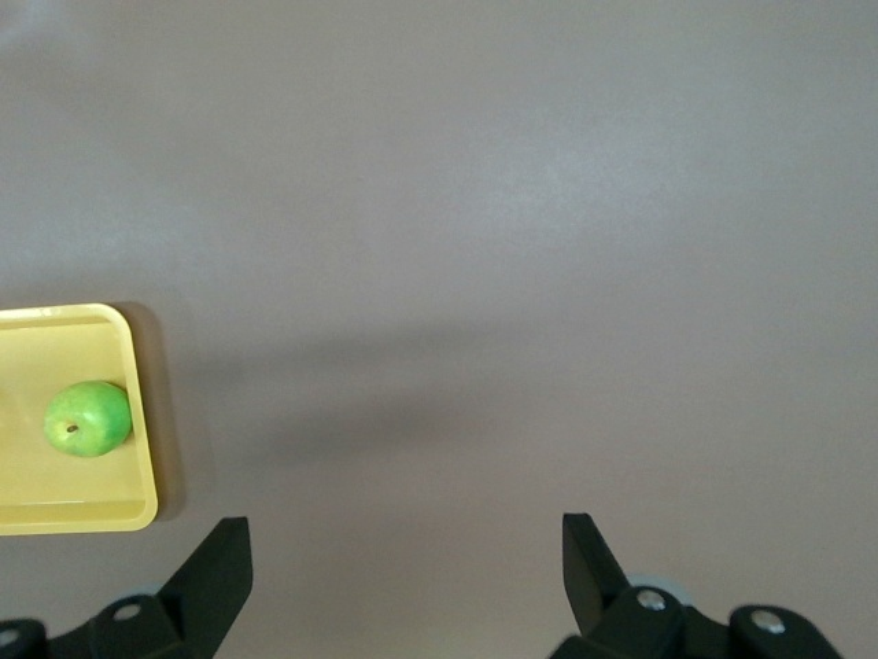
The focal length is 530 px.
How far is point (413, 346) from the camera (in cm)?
57.5
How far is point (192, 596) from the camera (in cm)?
11.4
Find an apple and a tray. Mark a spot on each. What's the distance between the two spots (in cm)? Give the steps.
Apple: pixel (89, 419), depth: about 54.7 cm
Tray: pixel (56, 330), depth: about 59.5 cm
Offset in the image plane: about 11.6 cm
Depth offset = 59.5 - 54.7 = 4.8 cm
Total distance = sqrt(offset in the image plane^2 + depth offset^2) = sqrt(11.6^2 + 4.8^2) = 12.6 cm
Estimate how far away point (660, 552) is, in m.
0.585
